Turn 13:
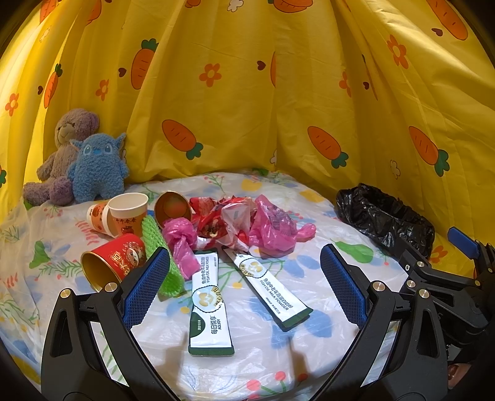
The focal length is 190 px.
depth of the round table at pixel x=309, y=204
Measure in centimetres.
49.8 centimetres from the camera.
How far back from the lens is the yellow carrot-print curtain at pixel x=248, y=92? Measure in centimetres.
Around 49.4 centimetres.
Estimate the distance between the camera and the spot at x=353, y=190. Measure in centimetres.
47.3 centimetres or so.
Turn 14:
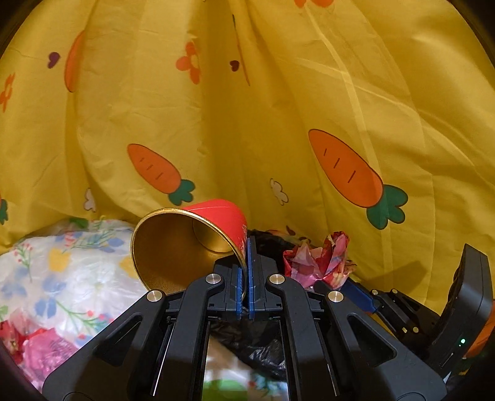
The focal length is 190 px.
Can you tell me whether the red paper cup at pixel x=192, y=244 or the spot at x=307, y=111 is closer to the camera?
the red paper cup at pixel x=192, y=244
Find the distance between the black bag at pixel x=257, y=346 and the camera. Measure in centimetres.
That's 18.7 centimetres.
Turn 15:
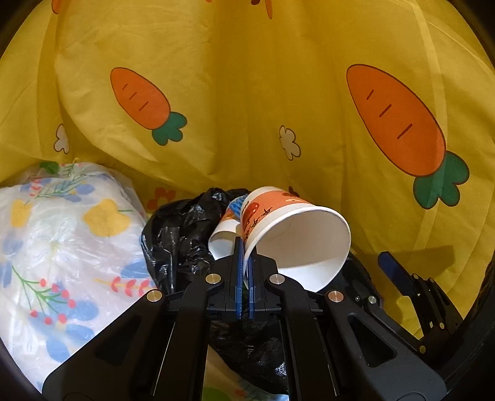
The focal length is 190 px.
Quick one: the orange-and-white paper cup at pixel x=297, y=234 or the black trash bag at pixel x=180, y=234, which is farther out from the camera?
It would be the black trash bag.
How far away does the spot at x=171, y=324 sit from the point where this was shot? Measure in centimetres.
Estimated at 6.1 centimetres.
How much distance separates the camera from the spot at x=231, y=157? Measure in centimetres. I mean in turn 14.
Roughly 42.6 centimetres.
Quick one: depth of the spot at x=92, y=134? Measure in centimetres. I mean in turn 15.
24.5 centimetres from the camera.
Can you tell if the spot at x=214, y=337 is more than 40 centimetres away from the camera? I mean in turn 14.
No
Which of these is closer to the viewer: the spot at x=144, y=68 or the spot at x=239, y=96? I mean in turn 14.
The spot at x=144, y=68, it seems.
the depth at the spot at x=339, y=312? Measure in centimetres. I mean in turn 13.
18.3 centimetres.
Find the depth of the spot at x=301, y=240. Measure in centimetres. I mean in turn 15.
It's roughly 15.2 centimetres from the lens.
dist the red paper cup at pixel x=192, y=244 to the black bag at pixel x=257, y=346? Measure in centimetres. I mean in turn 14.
Roughly 17.0 centimetres.
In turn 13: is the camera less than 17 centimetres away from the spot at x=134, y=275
Yes
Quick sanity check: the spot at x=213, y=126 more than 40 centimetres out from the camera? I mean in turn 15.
No
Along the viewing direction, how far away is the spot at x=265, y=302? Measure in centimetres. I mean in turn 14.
The spot at x=265, y=302 sits about 6.9 centimetres away.
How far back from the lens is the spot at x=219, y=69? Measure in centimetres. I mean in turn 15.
About 25.5 centimetres from the camera.
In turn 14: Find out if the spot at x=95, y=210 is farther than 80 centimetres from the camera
No
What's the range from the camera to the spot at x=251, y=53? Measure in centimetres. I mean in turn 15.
I'd estimate 27.6 centimetres.
